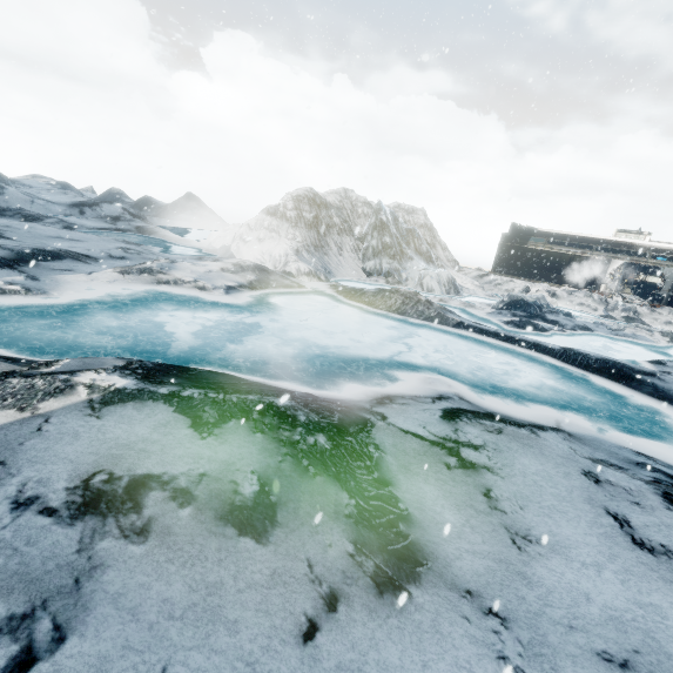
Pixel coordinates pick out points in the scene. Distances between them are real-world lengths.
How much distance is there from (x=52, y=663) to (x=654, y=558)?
220 inches

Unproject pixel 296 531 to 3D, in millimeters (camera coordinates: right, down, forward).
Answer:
(-364, 1760, 3393)

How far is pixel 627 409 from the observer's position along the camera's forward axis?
9.94 m

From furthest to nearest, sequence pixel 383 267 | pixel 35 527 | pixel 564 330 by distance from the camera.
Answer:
1. pixel 383 267
2. pixel 564 330
3. pixel 35 527

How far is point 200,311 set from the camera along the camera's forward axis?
39.2 ft

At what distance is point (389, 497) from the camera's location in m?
4.33

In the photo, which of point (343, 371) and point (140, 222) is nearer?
point (343, 371)

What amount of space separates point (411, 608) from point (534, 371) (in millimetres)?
10495

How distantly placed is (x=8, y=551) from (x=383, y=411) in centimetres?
513

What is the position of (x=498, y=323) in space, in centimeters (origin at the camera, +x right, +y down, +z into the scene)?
(738, -60, 1741)

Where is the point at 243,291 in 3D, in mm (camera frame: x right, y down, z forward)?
(-3684, -1778, 14757)

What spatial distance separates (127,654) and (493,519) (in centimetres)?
389

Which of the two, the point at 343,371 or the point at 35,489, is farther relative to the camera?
the point at 343,371

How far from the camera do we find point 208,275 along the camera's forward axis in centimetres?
1544

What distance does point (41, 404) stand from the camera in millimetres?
4109

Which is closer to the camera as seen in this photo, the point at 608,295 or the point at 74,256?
the point at 74,256

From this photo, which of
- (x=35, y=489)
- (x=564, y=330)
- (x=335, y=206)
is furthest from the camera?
(x=335, y=206)

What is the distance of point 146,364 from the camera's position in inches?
233

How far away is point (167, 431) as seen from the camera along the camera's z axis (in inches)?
160

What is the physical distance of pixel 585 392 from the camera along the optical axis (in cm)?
1071

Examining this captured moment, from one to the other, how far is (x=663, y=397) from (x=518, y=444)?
24.0 feet

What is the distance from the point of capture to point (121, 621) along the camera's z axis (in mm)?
2427

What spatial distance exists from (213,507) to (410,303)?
1361 cm
